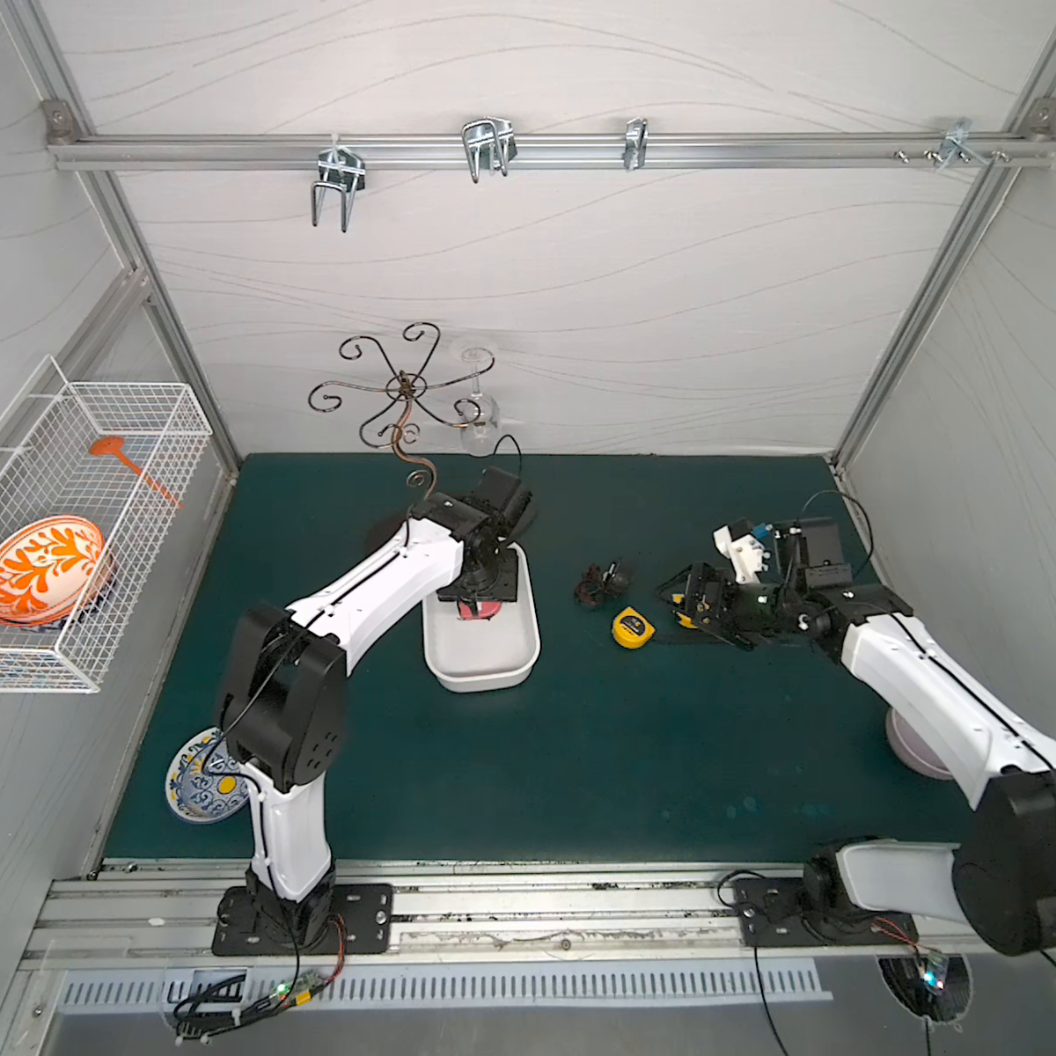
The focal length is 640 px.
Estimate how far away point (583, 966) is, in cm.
72.1
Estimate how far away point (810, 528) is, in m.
0.670
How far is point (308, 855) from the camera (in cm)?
62.3
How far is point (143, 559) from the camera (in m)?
0.674
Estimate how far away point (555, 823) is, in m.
0.825
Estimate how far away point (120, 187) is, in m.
0.866
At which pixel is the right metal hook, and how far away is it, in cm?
(958, 128), 78.0 cm
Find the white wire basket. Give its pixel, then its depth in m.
(32, 577), 0.643 m
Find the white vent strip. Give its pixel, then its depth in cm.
(83, 985), 70.6 cm
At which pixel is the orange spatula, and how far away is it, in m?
(111, 445), 0.793 m
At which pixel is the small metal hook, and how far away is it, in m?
(634, 146), 0.801 m
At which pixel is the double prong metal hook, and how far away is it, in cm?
(341, 166), 79.5 cm
